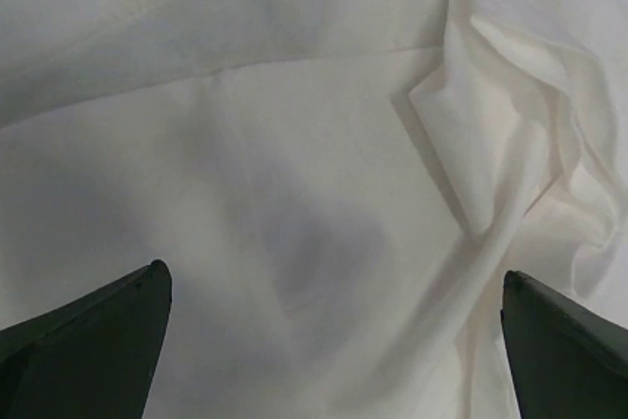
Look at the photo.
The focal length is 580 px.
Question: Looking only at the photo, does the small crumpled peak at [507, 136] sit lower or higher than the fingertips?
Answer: higher

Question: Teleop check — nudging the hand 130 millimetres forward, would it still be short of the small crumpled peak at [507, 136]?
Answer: no

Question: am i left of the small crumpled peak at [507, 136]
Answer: yes

